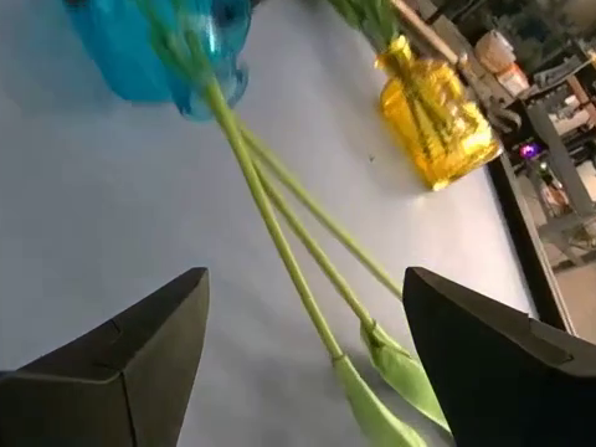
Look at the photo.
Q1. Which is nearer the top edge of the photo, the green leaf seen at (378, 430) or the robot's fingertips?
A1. the robot's fingertips

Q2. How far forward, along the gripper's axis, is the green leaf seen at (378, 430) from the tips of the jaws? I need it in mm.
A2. 23 mm

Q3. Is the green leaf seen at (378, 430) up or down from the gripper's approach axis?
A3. down

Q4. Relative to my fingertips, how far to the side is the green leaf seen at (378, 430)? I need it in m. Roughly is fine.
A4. 0.03 m right

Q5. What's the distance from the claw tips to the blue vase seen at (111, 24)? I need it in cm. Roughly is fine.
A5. 12 cm

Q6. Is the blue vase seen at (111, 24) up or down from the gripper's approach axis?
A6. up

